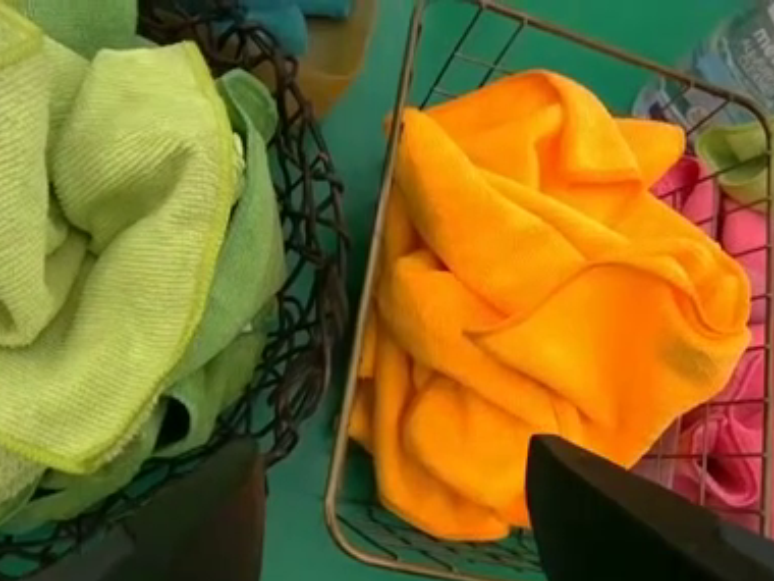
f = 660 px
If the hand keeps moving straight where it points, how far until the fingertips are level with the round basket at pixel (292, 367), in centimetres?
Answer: Something like 20.3 centimetres.
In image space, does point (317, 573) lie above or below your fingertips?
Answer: In the 2D image, point (317, 573) is below the fingertips.
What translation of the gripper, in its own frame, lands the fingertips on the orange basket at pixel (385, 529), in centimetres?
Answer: Go 2.3 centimetres to the right, 17.3 centimetres down and 23.8 centimetres forward.
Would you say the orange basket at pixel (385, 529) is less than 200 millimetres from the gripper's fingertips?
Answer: No
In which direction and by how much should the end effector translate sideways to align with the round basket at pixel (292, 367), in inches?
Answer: Should be 1.1 inches to the left.
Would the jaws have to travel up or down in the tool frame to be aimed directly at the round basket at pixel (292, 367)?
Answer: To aim directly at the round basket at pixel (292, 367), the end effector must shift, in its own frame, down.
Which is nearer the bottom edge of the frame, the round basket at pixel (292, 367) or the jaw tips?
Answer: The jaw tips are nearer the bottom of the frame than the round basket at pixel (292, 367).
